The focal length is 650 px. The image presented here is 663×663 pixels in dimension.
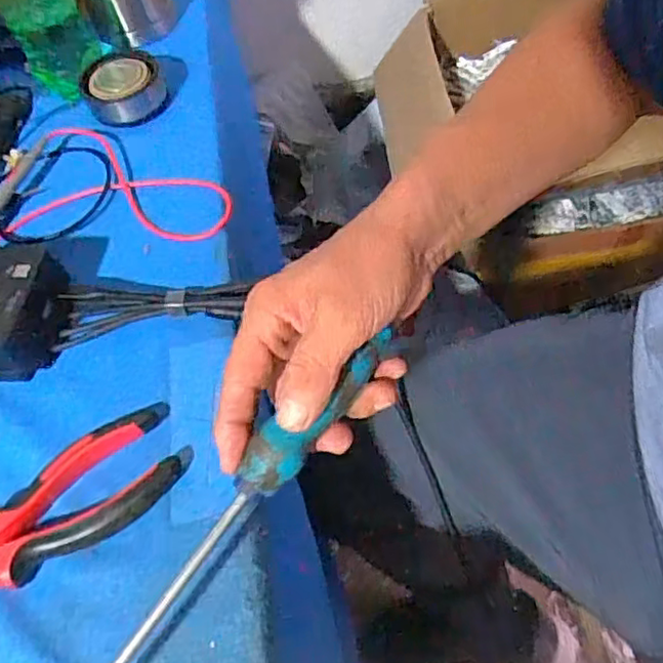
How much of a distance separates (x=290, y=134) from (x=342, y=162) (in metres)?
0.101

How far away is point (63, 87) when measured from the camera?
1.922ft

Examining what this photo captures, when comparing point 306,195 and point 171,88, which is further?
point 306,195

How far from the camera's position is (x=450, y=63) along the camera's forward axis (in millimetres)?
953

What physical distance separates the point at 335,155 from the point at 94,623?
0.794m

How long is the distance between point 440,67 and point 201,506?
799mm

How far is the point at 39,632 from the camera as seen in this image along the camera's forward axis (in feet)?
1.195

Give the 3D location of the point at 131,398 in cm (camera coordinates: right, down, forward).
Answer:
(-12.4, 3.9, 42.5)

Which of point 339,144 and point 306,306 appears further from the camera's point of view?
point 339,144

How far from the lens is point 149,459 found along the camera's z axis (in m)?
0.402

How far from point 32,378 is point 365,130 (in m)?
0.751

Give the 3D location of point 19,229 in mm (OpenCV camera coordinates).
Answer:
(-237, -81, 508)

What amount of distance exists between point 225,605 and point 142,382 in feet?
0.479

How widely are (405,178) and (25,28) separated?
1.355ft

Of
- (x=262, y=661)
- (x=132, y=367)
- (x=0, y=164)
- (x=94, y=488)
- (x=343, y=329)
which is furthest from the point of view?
(x=0, y=164)

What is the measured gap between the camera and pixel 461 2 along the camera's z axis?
93.0cm

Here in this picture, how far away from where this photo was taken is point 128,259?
1.588 feet

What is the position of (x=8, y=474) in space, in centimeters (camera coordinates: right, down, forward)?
(-18.6, 8.0, 40.5)

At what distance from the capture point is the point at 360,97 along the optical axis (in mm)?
1049

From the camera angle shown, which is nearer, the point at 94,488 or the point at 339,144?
the point at 94,488

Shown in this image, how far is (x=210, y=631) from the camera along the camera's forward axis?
1.148 ft

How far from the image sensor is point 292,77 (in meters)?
0.988

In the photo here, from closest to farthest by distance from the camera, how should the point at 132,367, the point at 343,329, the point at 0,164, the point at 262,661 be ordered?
the point at 343,329
the point at 262,661
the point at 132,367
the point at 0,164
